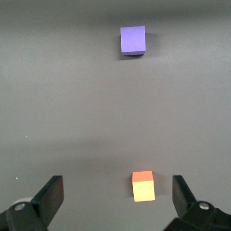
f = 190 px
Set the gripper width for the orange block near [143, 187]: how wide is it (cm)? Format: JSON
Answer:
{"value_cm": 6.2}
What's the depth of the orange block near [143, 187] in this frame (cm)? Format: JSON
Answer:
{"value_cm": 53.5}
